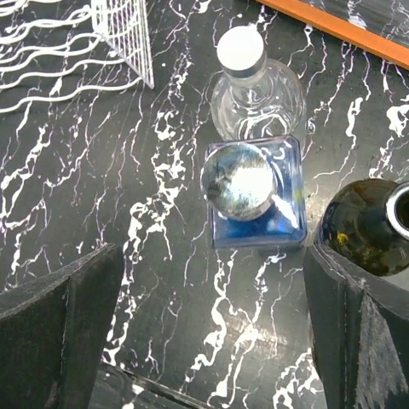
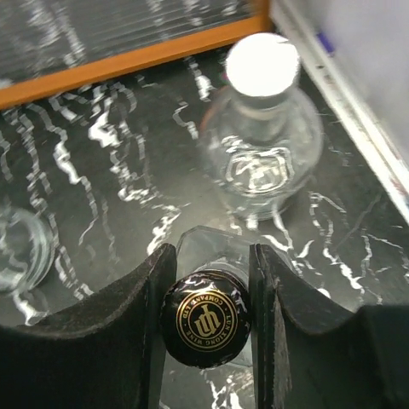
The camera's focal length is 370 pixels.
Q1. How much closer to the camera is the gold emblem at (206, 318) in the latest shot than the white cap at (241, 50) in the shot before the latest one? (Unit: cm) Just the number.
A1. 14.3

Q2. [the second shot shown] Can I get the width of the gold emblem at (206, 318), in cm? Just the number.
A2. 1.8

